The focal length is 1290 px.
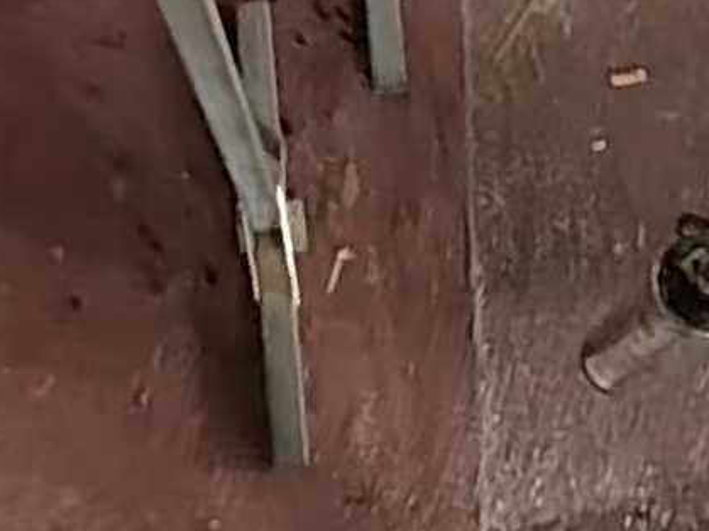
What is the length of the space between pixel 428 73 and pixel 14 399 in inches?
26.28

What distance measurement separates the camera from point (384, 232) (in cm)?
161.3

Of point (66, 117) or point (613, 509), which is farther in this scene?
point (66, 117)

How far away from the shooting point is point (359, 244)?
1.611 metres

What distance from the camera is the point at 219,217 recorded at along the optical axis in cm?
162.3

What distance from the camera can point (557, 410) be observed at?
5.084ft

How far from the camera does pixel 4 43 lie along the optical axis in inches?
68.11

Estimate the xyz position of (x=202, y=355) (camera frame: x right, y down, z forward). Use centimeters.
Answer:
(-18.8, 11.2, 160.9)

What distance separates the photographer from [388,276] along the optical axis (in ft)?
5.255

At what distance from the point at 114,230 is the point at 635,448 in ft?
2.310

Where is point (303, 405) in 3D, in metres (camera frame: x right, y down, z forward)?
(-0.061, 0.170, 1.577)

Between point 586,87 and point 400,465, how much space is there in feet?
1.779

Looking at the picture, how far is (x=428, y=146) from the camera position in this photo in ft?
5.378

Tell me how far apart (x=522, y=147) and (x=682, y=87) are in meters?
0.229

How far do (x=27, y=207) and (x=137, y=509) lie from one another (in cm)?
41.8

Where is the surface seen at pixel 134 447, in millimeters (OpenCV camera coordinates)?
(-270, 224, 1606)

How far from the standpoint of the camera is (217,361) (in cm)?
160.1

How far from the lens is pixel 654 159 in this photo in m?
1.641

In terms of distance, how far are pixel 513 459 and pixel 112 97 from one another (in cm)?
68.9
